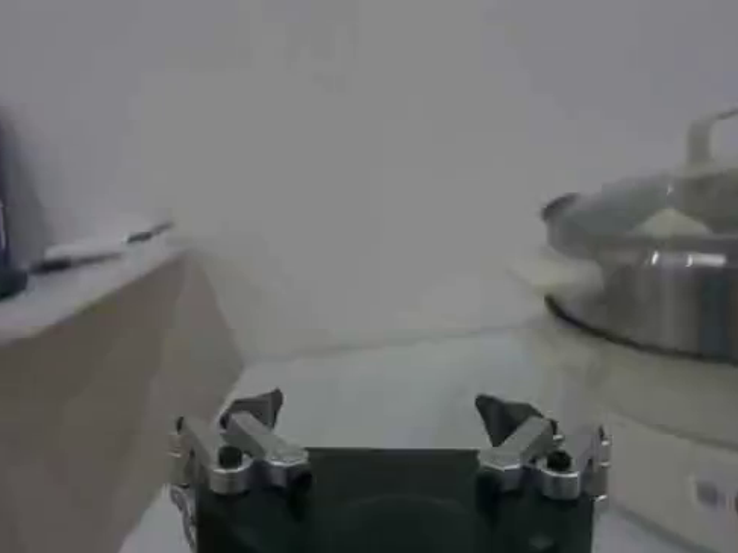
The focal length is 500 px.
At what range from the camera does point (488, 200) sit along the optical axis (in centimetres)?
71.0

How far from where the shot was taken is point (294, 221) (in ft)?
2.449

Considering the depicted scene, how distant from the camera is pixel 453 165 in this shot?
0.701 metres

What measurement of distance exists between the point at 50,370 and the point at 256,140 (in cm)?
55.5

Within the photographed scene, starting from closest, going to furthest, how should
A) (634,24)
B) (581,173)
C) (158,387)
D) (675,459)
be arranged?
(675,459)
(634,24)
(581,173)
(158,387)

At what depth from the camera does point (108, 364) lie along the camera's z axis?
2.775 ft

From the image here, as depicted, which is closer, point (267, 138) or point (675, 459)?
point (675, 459)

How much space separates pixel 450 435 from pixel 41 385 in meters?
0.762

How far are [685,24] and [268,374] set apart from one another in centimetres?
68.8

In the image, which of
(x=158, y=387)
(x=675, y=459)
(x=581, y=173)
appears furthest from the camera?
(x=158, y=387)

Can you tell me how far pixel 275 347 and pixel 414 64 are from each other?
46.7 cm

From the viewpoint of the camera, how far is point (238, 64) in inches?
27.14

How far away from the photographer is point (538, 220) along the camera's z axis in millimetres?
711

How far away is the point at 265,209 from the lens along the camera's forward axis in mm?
745

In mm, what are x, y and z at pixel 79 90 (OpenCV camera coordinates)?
(-425, -273, 717)

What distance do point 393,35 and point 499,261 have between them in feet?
1.127

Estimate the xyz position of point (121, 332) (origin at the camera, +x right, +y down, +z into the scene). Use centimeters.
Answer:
(-41.5, 9.4, 82.6)

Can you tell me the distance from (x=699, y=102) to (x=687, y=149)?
58mm

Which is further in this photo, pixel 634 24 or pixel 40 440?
pixel 40 440

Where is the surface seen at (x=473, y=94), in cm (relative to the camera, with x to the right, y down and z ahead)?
(14.0, -24.3, 67.2)

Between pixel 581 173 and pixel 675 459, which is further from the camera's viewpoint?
pixel 581 173

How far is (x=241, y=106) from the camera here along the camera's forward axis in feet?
2.313

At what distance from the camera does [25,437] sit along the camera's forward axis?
0.903 meters
